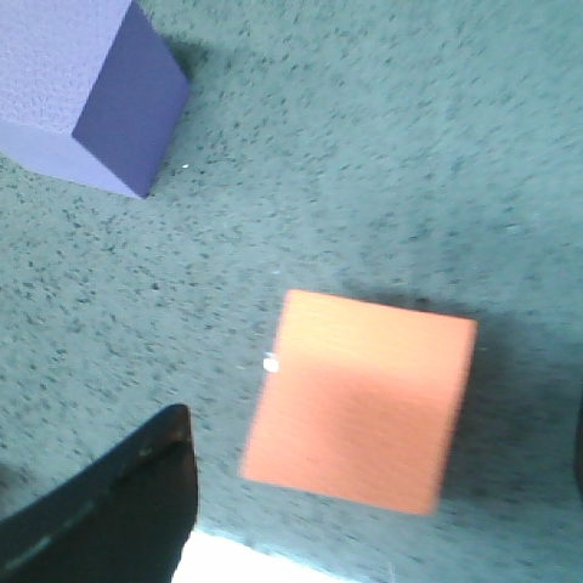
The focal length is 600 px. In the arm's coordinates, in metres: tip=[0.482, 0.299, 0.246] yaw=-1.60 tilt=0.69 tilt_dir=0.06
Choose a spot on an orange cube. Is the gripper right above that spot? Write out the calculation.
Orange cube: pixel (356, 418)
Going straight down, the gripper lands at: (406, 455)
Error right in the picture ≈ -0.015 m
Error up in the picture ≈ 0.011 m
Picture right, in the arm's axes = (cos(yaw), sin(yaw)) = (cos(-1.60), sin(-1.60)) = (-0.029, -1.000)
Picture up, in the arm's axes = (-sin(yaw), cos(yaw)) = (1.000, -0.029)
Move = error right * picture right + error up * picture up = -0.015 * (-0.029, -1.000) + 0.011 * (1.000, -0.029) = (0.011, 0.015) m
Goal = tip + move = (0.482, 0.299) + (0.011, 0.015) = (0.493, 0.314) m
Length of the move = sqrt(0.011^2 + 0.015^2) = 0.019 m
Lined up (within 0.02 m)? 0.019 < 0.02, so yes
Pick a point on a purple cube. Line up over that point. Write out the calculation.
Purple cube: pixel (89, 88)
Going straight down, the gripper lands at: (406, 455)
Error right in the picture ≈ -0.108 m
Error up in the picture ≈ 0.127 m
Picture right, in the arm's axes = (cos(yaw), sin(yaw)) = (cos(-1.60), sin(-1.60)) = (-0.029, -1.000)
Picture up, in the arm's axes = (-sin(yaw), cos(yaw)) = (1.000, -0.029)
Move = error right * picture right + error up * picture up = -0.108 * (-0.029, -1.000) + 0.127 * (1.000, -0.029) = (0.130, 0.104) m
Goal = tip + move = (0.482, 0.299) + (0.130, 0.104) = (0.612, 0.403) m
Length of the move = sqrt(0.130^2 + 0.104^2) = 0.166 m
Lined up already (within 0.02 m)? 0.166 >= 0.02, so no
